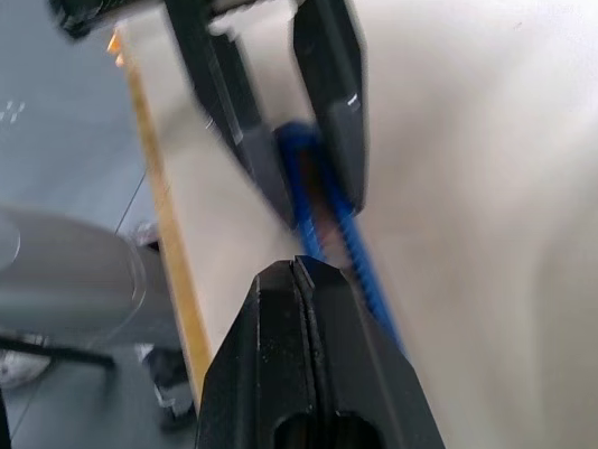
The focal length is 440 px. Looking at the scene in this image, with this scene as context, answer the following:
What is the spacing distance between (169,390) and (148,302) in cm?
37.8

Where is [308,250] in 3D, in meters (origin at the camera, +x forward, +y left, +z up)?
(0.120, -0.002, -0.007)

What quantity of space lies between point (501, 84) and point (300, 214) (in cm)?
8.6

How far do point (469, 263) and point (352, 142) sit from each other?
0.046m

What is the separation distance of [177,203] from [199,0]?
6.0cm

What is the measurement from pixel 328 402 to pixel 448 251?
7.8cm

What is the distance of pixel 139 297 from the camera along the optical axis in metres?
0.367

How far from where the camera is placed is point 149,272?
38.3 cm

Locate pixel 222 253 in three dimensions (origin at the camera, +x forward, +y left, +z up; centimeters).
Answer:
(12.8, 2.3, -0.8)

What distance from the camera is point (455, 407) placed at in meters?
0.105

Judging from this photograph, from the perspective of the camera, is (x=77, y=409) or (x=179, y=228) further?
(x=77, y=409)

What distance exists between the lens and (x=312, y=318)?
0.222ft

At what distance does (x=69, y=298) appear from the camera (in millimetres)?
306

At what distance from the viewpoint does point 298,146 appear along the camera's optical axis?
12.6cm

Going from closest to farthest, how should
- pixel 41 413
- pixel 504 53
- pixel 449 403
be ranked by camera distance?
pixel 449 403
pixel 504 53
pixel 41 413

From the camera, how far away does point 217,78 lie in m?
0.108

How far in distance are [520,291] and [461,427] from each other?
0.038 m

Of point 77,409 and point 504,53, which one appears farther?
point 77,409

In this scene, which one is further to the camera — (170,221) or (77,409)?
(77,409)

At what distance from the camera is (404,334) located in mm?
113

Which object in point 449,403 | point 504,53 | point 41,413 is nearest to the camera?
point 449,403

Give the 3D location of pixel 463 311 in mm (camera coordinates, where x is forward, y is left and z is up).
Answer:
(115, -41, -22)

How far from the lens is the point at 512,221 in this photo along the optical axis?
12.6cm
